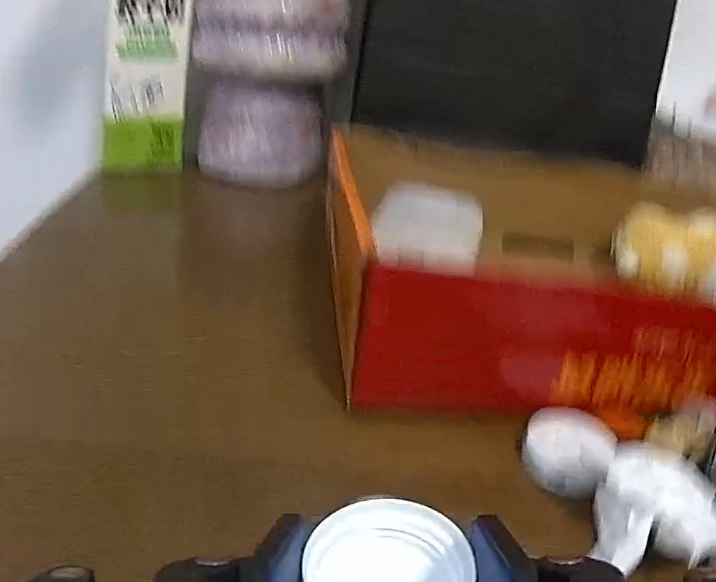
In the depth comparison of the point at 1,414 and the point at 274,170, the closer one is the point at 1,414.
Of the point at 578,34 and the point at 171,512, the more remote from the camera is the point at 578,34.
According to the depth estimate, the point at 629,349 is 27.2 cm from the camera.
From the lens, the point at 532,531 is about 22.4 cm away.
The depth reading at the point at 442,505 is 23.2 cm.
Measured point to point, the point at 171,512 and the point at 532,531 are 12.9 cm apart.
